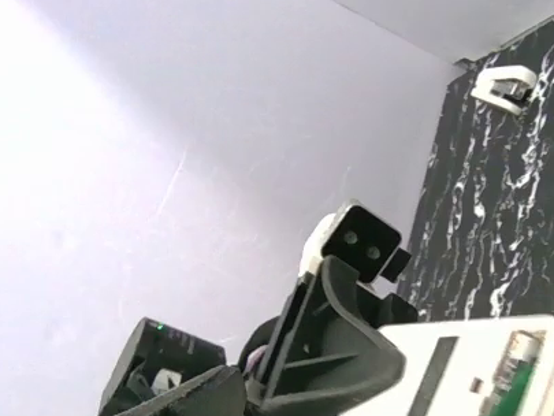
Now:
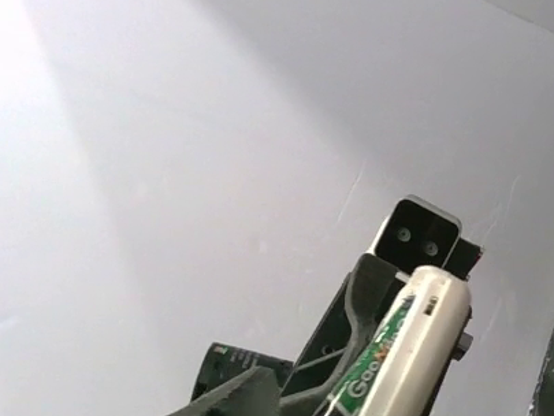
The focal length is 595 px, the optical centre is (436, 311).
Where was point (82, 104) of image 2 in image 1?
out of view
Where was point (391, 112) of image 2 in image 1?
[213, 97]
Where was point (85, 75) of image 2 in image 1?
out of view
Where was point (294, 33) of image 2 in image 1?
[95, 2]
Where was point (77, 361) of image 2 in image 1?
out of view
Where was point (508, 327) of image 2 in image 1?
hidden
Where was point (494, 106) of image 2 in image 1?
[322, 95]
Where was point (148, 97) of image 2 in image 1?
out of view
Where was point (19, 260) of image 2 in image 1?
out of view
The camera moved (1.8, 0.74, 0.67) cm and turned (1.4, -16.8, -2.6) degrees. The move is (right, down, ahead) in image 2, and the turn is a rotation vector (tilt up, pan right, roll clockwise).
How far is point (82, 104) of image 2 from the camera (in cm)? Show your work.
Same point in image 1: out of view, so can't triangulate
Estimated depth ≈ 72.3 cm
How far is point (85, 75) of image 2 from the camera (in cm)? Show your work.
Same point in image 1: out of view, so can't triangulate
Estimated depth ≈ 72.3 cm
